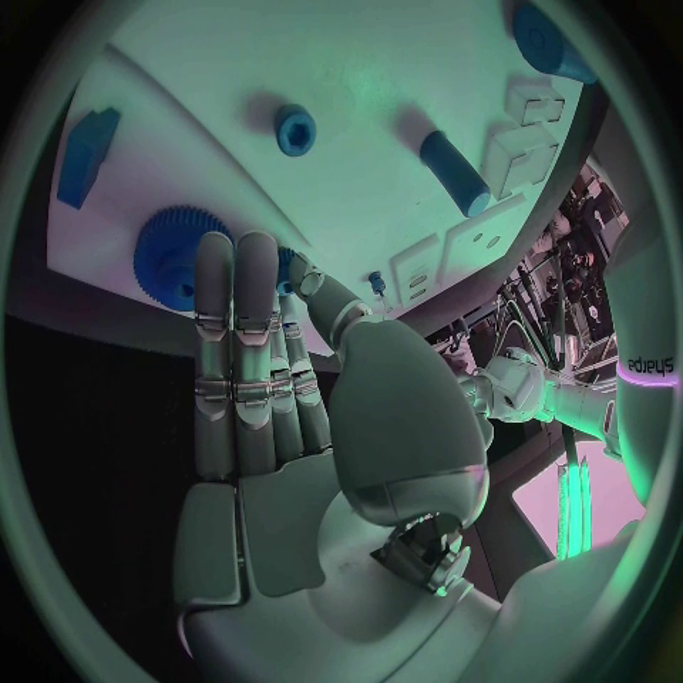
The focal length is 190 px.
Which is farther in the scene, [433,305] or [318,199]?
[433,305]

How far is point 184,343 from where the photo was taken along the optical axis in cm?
15.7

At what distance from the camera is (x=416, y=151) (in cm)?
7.5

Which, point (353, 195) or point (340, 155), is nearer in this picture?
point (340, 155)

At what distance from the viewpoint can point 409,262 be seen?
0.570 ft

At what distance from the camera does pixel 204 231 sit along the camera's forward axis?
73 millimetres

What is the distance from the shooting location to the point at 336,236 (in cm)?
11.5

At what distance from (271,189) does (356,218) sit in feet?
0.18

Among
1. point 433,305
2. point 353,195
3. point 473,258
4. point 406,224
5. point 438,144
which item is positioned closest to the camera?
point 438,144

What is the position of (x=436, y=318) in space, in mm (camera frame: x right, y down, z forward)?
(258, -48, 455)

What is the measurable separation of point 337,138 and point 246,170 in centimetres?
3.8

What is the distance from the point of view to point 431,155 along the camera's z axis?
6.9 cm

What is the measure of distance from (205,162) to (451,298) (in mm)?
429

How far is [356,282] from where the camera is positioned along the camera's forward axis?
186 mm

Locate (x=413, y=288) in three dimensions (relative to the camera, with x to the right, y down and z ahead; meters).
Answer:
(0.097, -0.053, 0.227)

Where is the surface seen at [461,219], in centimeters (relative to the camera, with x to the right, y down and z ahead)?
(12.3, -9.5, 15.0)

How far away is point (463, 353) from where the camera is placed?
1.49 metres

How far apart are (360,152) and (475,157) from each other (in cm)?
9.9

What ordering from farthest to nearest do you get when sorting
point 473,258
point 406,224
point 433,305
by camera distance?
1. point 433,305
2. point 473,258
3. point 406,224

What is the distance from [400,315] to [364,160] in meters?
0.27

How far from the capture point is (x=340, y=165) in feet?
0.24

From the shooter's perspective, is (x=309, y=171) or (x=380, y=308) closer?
(x=309, y=171)

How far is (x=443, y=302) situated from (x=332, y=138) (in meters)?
0.37
